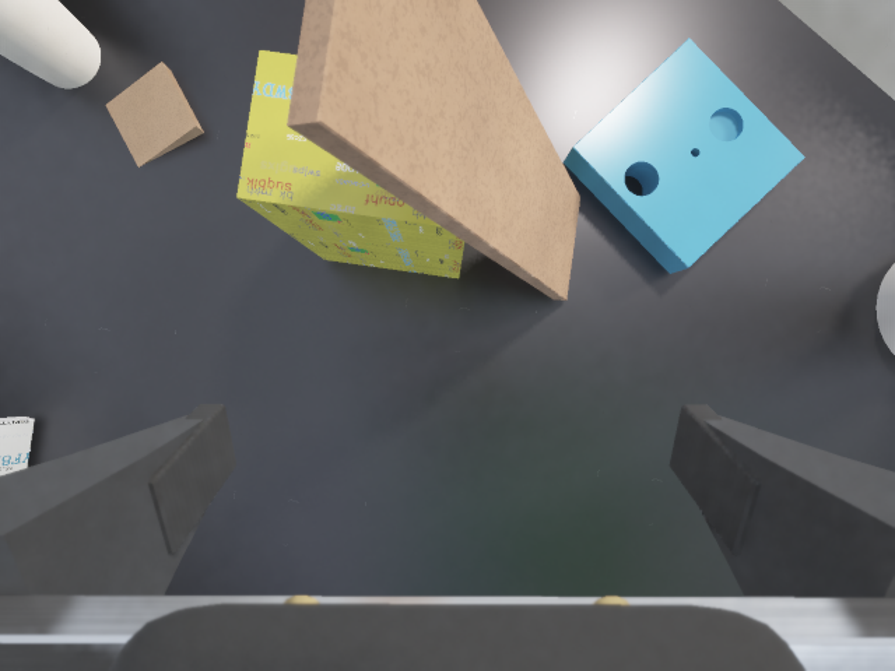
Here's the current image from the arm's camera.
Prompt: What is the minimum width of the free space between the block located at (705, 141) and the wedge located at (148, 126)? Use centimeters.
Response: roughly 24.1 cm

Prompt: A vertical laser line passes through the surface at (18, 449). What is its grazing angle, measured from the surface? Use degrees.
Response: roughly 20 deg

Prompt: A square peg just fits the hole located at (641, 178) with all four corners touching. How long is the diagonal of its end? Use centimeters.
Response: roughly 2.2 cm

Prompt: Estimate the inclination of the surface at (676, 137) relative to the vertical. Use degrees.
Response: roughly 90 deg

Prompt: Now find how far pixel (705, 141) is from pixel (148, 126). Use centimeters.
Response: roughly 35.8 cm

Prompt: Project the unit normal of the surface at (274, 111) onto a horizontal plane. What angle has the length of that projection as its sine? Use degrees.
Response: roughly 0 deg

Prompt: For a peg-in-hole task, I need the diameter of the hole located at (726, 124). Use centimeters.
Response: roughly 2.1 cm

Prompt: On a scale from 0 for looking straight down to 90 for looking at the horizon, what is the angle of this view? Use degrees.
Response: roughly 1 deg

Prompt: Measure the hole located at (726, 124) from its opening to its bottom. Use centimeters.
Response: roughly 0.5 cm

